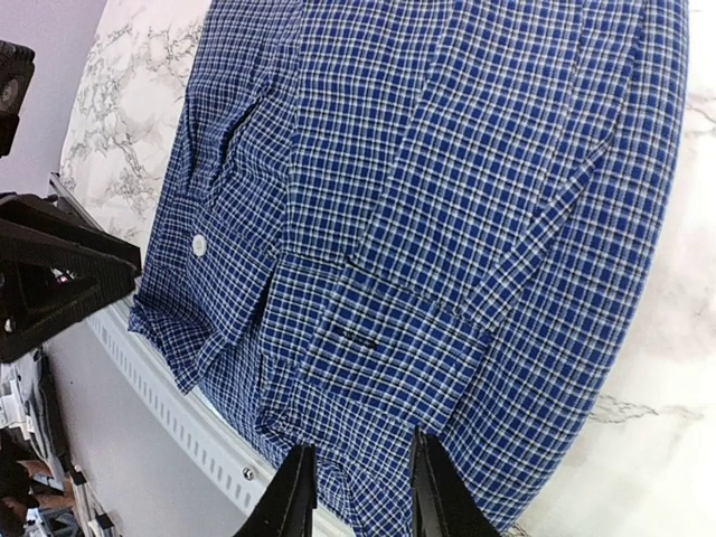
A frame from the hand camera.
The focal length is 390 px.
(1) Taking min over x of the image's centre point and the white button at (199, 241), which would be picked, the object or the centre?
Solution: the object
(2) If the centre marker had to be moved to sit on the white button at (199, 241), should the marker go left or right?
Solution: left
